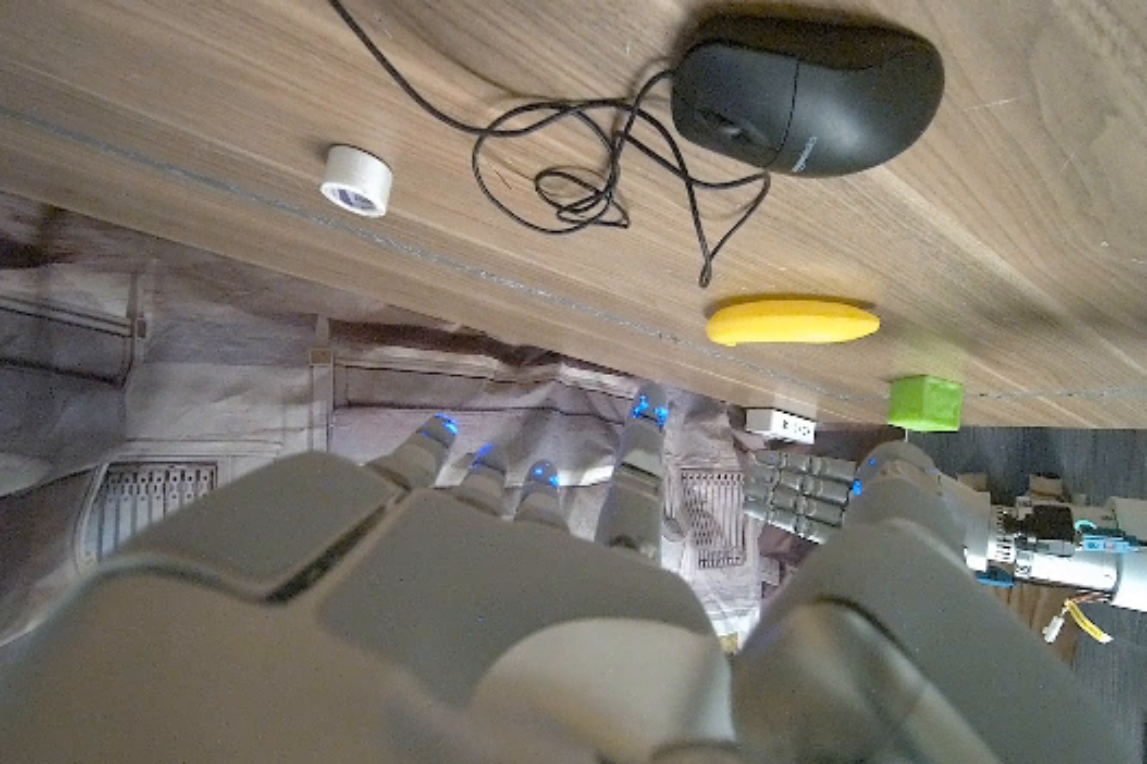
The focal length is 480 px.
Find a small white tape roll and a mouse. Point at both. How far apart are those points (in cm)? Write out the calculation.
Small white tape roll: at (349, 179), depth ≈ 31.4 cm
Mouse: at (806, 99), depth ≈ 18.2 cm
Difference across the image ≈ 24.1 cm
Depth difference = 31.4 - 18.2 = 13.2 cm
Distance = √(difference across the image² + depth difference²) = √(24.1² + 13.2²) = 27.5 cm
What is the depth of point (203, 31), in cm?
23.9
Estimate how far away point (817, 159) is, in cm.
20.2
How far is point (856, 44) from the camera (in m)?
0.175
